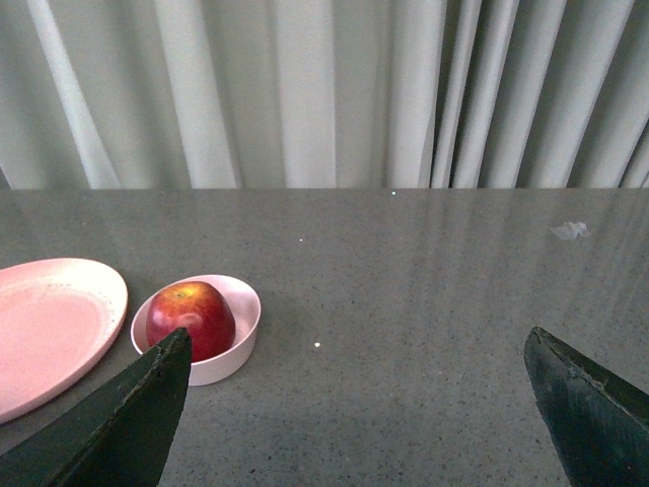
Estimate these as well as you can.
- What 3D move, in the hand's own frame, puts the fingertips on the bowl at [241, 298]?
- 0.096 meters to the left, 0.187 meters down, 0.263 meters forward
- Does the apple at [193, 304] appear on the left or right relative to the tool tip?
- Left
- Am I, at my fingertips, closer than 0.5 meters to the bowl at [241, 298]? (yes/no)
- Yes
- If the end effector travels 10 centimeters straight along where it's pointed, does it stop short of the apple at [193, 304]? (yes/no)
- Yes
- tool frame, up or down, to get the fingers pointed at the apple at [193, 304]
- Down
